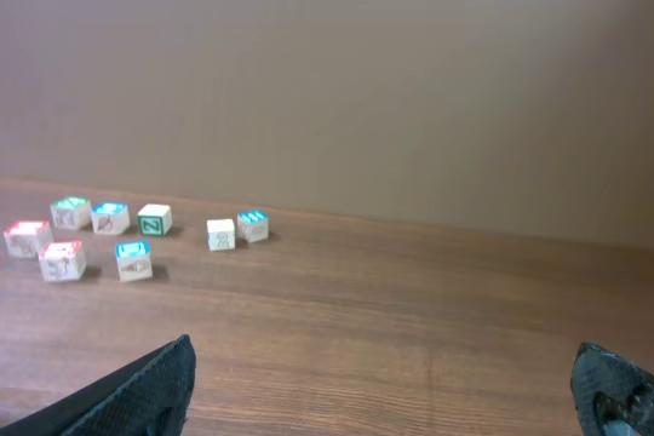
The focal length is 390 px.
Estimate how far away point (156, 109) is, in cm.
57.4
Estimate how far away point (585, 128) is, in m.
0.596
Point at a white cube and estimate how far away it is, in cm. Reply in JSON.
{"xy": [28, 235], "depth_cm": 42.4}
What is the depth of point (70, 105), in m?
0.570
